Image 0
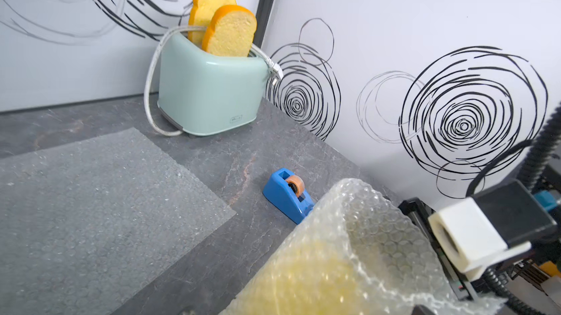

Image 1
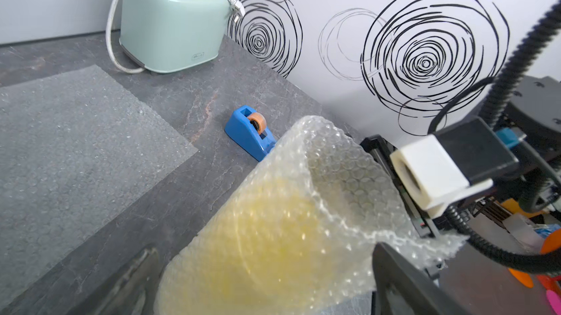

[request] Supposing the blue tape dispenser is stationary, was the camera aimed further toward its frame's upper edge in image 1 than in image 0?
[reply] no
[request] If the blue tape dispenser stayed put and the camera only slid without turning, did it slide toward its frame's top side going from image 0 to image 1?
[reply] no
